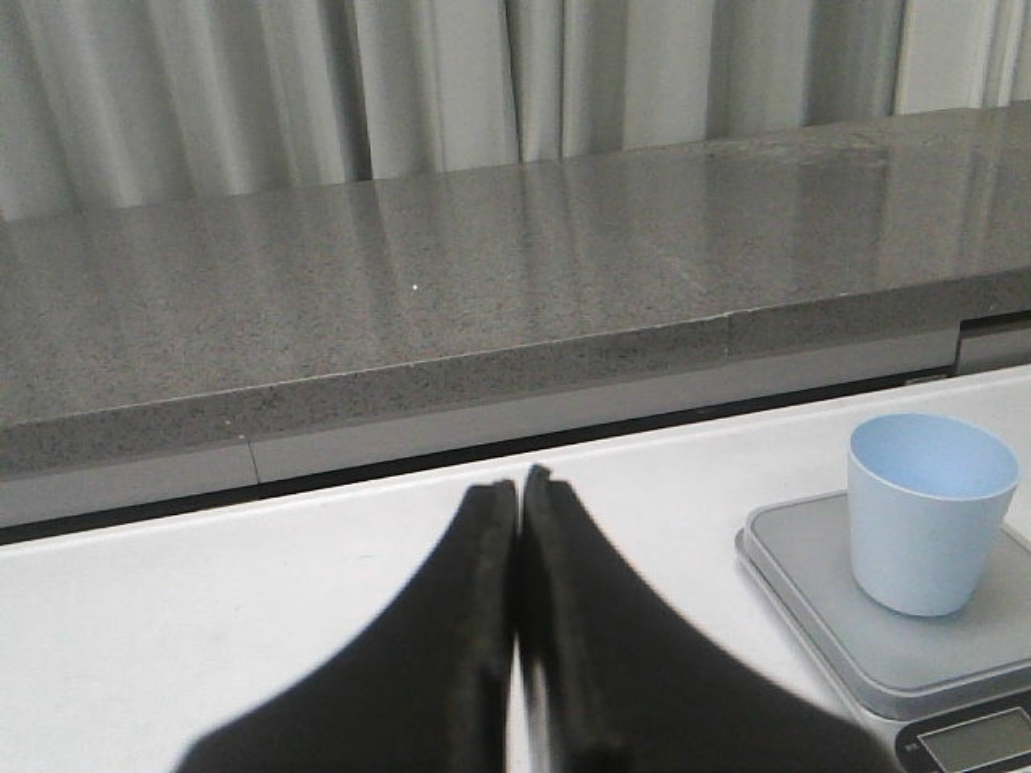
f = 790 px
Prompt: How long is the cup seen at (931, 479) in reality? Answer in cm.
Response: 10.3 cm

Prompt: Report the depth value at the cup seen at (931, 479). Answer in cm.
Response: 42.2 cm

